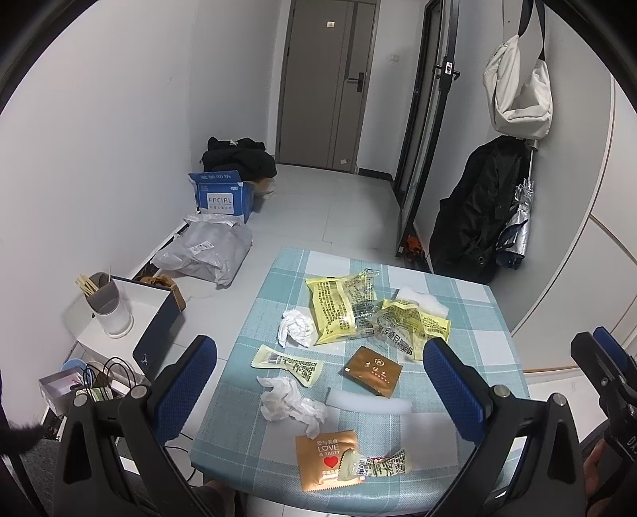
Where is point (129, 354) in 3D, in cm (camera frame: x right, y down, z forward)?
(-53.6, 23.6, 51.5)

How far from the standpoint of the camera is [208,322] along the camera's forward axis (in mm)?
795

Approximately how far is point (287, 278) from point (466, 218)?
1.516ft

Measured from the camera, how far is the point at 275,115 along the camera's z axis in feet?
6.78

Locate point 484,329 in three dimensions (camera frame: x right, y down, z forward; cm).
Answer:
(28.6, 9.9, 34.2)

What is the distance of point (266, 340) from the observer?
0.976 ft

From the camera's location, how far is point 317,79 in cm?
183.0

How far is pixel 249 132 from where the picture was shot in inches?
68.12

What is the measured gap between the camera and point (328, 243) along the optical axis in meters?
1.28

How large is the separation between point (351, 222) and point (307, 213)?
0.29 meters

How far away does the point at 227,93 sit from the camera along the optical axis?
118.2 cm

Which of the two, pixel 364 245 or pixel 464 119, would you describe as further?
pixel 364 245

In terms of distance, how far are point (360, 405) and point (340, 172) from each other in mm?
2420

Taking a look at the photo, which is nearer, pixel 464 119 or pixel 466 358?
pixel 466 358

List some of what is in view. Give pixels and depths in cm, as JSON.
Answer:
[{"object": "crumpled tissue", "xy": [292, 402], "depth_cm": 23.9}, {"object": "bench", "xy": [470, 302], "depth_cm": 39.2}]

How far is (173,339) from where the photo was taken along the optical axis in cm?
71.4

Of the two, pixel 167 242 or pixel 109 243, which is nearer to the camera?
pixel 109 243

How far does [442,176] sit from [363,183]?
1.22 m
